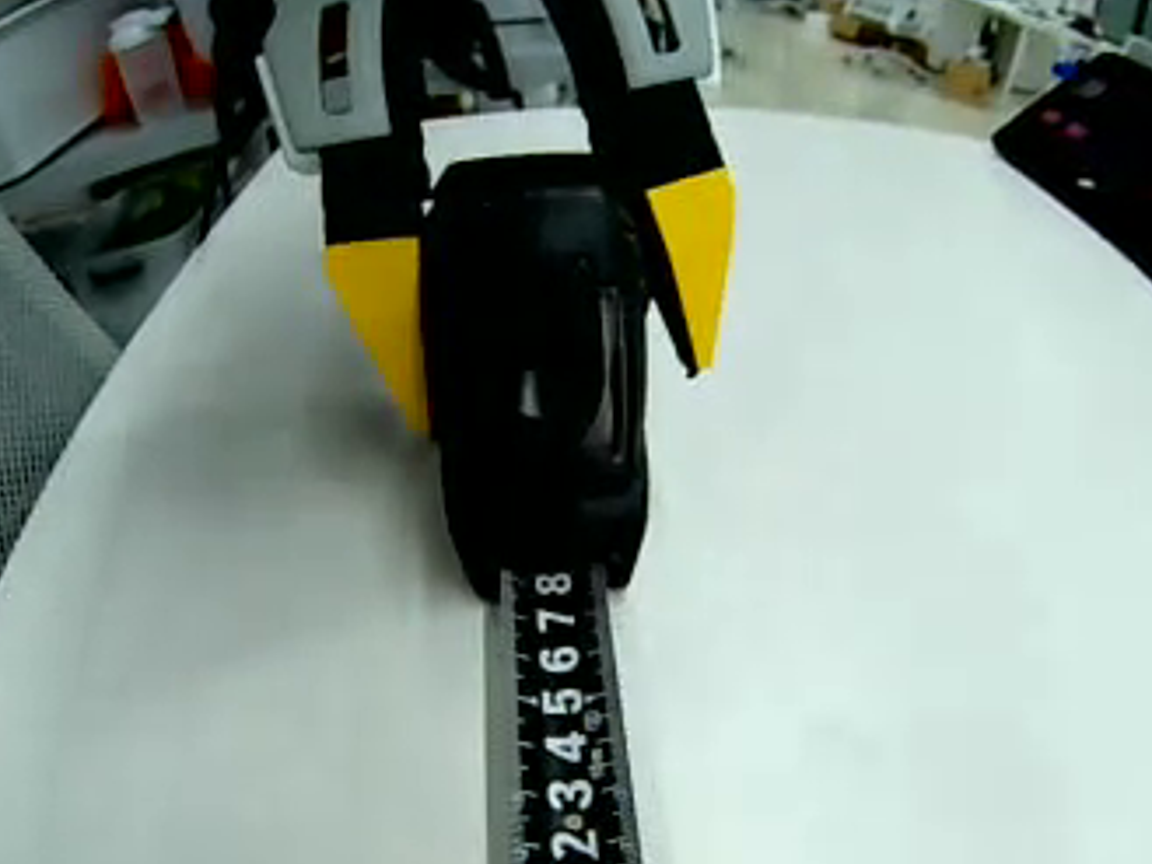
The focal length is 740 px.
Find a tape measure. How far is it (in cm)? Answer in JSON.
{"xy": [579, 862], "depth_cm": 11.8}
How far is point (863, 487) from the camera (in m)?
0.19
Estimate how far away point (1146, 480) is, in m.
0.20
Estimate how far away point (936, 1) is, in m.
2.80
